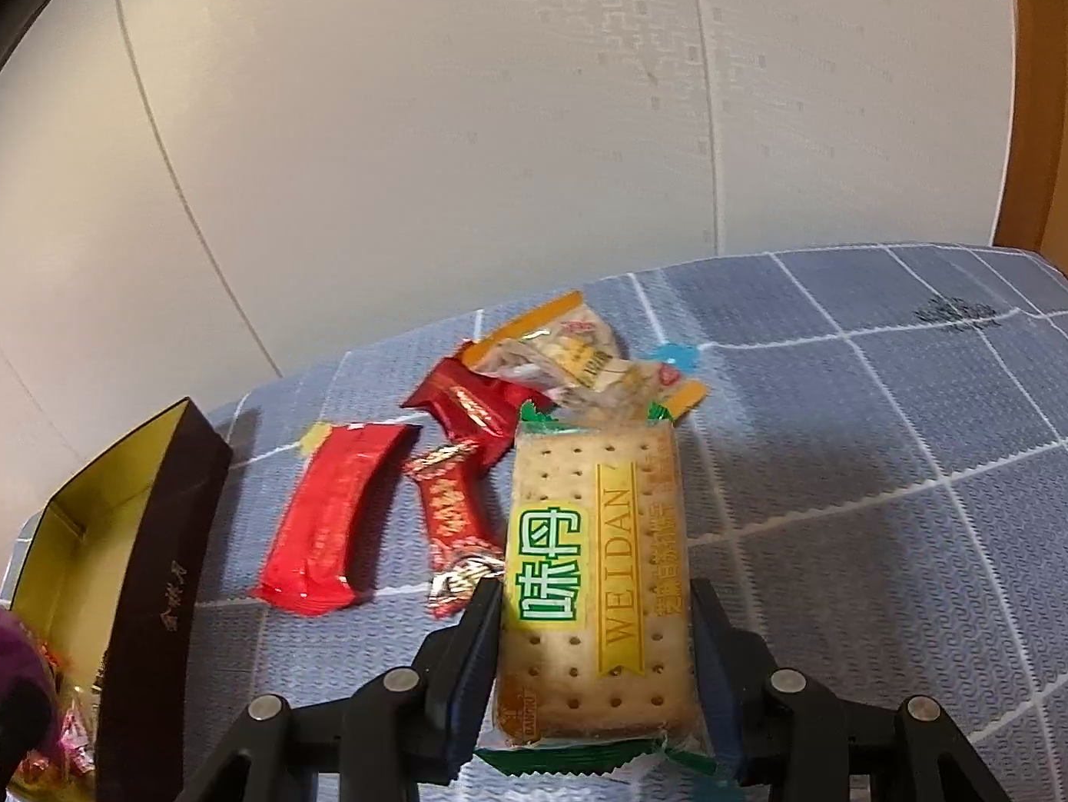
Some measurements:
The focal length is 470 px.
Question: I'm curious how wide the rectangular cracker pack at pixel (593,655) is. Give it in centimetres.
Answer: around 4.5 cm

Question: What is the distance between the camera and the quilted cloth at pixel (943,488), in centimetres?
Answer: around 16.4 cm

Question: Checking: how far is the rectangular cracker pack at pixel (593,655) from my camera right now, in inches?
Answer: around 4.0 in

